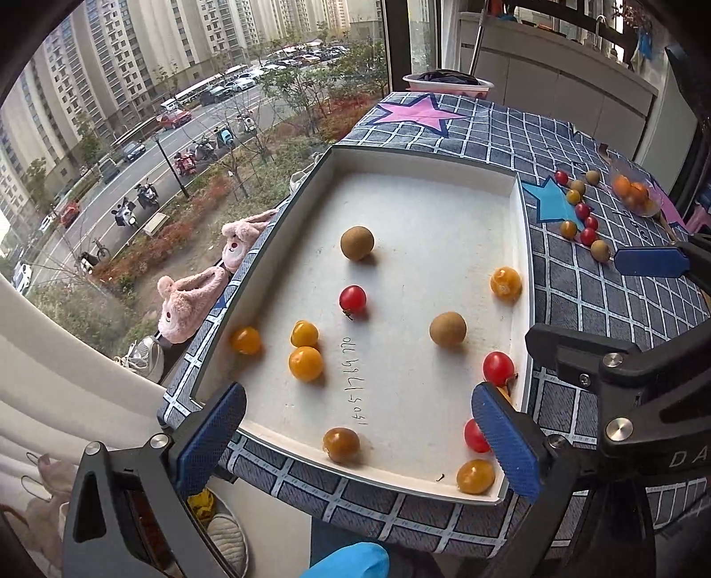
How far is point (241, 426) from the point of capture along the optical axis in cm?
16.6

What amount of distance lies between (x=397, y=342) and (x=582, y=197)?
1.201ft

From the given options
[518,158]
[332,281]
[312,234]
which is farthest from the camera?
[518,158]

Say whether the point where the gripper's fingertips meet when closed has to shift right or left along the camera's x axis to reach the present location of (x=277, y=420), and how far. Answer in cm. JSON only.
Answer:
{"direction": "left", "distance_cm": 5.6}

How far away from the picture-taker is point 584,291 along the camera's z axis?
0.670 ft

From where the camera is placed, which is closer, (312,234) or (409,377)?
(409,377)

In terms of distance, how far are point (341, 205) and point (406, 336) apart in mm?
153

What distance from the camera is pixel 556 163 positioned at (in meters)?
0.322

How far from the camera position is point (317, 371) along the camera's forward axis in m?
0.177

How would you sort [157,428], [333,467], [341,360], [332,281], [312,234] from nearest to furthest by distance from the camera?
[333,467] < [341,360] < [332,281] < [312,234] < [157,428]

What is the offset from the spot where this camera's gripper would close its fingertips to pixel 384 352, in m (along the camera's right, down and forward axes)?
(0.018, -0.001, 0.058)

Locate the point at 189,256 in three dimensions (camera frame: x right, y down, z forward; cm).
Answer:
(-90.1, -25.5, 125.2)

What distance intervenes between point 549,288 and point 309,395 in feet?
0.745

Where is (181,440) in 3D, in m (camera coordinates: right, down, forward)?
(-0.054, 0.041, 0.063)

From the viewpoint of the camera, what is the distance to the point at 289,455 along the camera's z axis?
134 mm

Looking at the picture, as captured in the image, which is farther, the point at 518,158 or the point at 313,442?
the point at 518,158

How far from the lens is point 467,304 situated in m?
0.199

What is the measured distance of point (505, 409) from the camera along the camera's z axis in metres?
0.083

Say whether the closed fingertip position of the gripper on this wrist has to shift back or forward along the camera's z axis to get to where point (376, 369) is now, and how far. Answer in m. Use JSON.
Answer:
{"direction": "forward", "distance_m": 0.053}

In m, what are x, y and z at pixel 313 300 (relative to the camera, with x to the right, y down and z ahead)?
(-0.036, -0.003, 0.214)

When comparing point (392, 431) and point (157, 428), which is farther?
point (157, 428)

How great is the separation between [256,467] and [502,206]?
0.323 metres

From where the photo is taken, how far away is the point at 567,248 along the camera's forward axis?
234 millimetres

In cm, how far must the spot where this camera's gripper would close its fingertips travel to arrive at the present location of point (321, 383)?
6.1

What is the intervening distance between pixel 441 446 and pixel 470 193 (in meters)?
0.244

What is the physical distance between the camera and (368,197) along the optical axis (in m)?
0.267

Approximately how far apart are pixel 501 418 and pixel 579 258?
257 mm
